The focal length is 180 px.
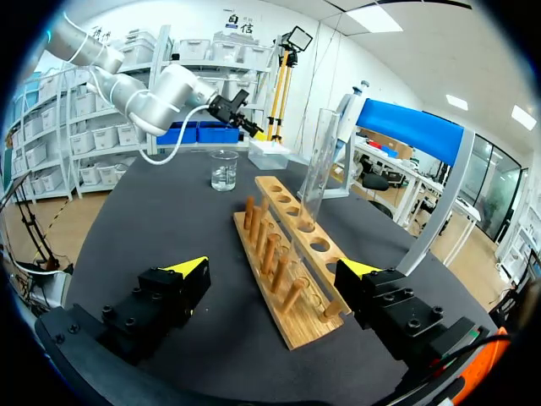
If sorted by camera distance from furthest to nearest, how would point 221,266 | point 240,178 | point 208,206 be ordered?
point 240,178 → point 208,206 → point 221,266

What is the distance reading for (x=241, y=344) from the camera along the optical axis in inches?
5.34

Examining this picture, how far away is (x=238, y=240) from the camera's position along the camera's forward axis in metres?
0.28

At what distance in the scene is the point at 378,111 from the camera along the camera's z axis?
268 mm

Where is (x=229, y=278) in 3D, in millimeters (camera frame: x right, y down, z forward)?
(-58, 106, 212)

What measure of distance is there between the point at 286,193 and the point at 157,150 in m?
1.84

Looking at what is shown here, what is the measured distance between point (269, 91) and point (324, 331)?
6.240 ft

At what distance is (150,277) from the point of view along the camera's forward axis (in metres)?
0.07

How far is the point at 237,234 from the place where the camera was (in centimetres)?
28.9

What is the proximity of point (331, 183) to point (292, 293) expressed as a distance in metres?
0.46

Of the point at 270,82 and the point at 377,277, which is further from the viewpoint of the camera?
the point at 270,82

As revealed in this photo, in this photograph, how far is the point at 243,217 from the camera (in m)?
0.31

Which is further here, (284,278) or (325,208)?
(325,208)

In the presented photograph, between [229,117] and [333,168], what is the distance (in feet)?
6.55

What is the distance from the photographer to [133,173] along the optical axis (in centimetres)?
41.1

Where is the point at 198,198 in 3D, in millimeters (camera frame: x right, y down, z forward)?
(-165, 2, 363)

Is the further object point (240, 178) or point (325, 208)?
point (240, 178)

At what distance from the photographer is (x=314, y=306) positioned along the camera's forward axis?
0.18 meters

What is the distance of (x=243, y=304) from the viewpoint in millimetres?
182

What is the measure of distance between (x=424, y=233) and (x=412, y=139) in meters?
0.15

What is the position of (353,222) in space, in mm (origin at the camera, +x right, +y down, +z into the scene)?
(181, 55, 375)

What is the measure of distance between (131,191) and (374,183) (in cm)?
162.7

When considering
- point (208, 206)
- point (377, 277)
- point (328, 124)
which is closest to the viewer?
point (377, 277)
